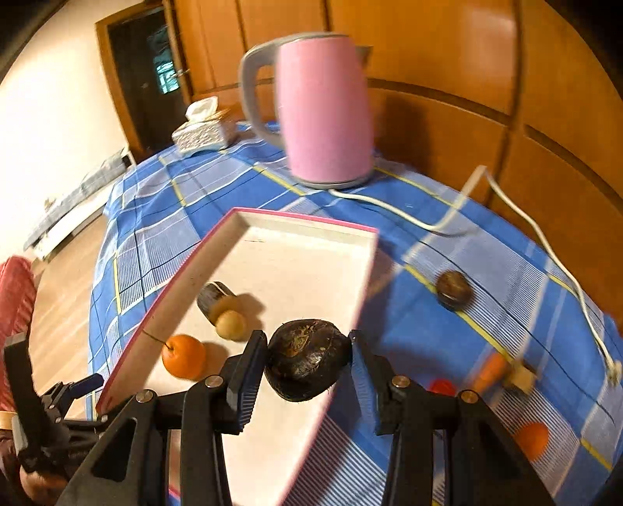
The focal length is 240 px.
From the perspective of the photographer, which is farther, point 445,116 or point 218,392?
point 445,116

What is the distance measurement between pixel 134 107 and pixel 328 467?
431.5 centimetres

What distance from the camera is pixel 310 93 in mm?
249

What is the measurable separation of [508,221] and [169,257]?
53.8 cm

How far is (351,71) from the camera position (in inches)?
8.95

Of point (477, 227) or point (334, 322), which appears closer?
point (334, 322)

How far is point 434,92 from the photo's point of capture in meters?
0.268

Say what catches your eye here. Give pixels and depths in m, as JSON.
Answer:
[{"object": "stemmed orange tangerine", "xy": [184, 356], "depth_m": 0.167}, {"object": "dark round fruit", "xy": [308, 358], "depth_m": 0.099}]

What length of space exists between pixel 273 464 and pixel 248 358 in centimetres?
12.2

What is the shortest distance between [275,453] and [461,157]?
1.527ft

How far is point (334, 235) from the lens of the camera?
0.265 meters

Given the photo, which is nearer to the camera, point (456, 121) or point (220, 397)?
point (220, 397)

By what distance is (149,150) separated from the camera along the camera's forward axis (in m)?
1.971

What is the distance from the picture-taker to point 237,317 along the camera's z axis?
20.0cm

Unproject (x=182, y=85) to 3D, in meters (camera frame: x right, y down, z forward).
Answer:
(-1.018, -1.526, 1.297)

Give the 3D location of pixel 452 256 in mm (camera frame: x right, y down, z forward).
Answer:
(175, -19, 250)

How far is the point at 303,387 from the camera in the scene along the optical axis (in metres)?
0.096

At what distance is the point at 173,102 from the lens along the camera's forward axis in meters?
2.675
